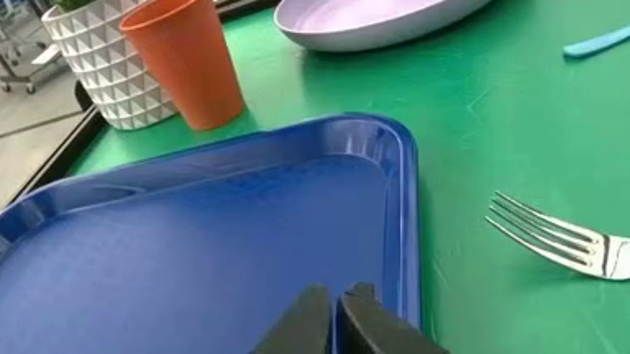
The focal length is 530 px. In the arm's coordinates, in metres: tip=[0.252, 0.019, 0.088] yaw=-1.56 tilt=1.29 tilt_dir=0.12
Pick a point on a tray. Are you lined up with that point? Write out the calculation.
Tray: pixel (109, 297)
Where the gripper would land, going straight down: below the image
Gap right in the image ≈ -0.168 m
Gap up in the image ≈ 0.158 m
Image right, in the arm's axes = (cos(yaw), sin(yaw)) = (cos(-1.56), sin(-1.56)) = (0.011, -1.000)
Image up, in the arm's axes = (-sin(yaw), cos(yaw)) = (1.000, 0.011)
Move = gap right · image right + gap up · image up = -0.168 · (0.011, -1.000) + 0.158 · (1.000, 0.011) = (0.156, 0.170) m
Goal = tip + move = (0.252, 0.019) + (0.156, 0.170) = (0.408, 0.189) m
Length of the move = √(0.156² + 0.170²) = 0.231 m
Lined up (within 0.02 m)? 0.231 ≥ 0.02, so no
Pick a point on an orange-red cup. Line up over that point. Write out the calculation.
Orange-red cup: pixel (171, 28)
Where the gripper would land, going straight down: below the image
Gap right in the image ≈ -0.109 m
Gap up in the image ≈ 0.340 m
Image right, in the arm's axes = (cos(yaw), sin(yaw)) = (cos(-1.56), sin(-1.56)) = (0.011, -1.000)
Image up, in the arm's axes = (-sin(yaw), cos(yaw)) = (1.000, 0.011)
Move = gap right · image right + gap up · image up = -0.109 · (0.011, -1.000) + 0.340 · (1.000, 0.011) = (0.339, 0.113) m
Goal = tip + move = (0.252, 0.019) + (0.339, 0.113) = (0.591, 0.132) m
Length of the move = √(0.339² + 0.113²) = 0.357 m
Lined up before the move (within 0.02 m)? 0.357 ≥ 0.02, so no
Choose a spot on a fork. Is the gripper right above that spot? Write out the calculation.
Fork: pixel (601, 256)
Where the gripper would land, going straight down: below the image
Gap right in the image ≈ 0.091 m
Gap up in the image ≈ 0.089 m
Image right, in the arm's axes = (cos(yaw), sin(yaw)) = (cos(-1.56), sin(-1.56)) = (0.011, -1.000)
Image up, in the arm's axes = (-sin(yaw), cos(yaw)) = (1.000, 0.011)
Move = gap right · image right + gap up · image up = 0.091 · (0.011, -1.000) + 0.089 · (1.000, 0.011) = (0.090, -0.090) m
Goal = tip + move = (0.252, 0.019) + (0.090, -0.090) = (0.342, -0.071) m
Length of the move = √(0.090² + (-0.090)²) = 0.127 m
Lined up (within 0.02 m)? 0.127 ≥ 0.02, so no
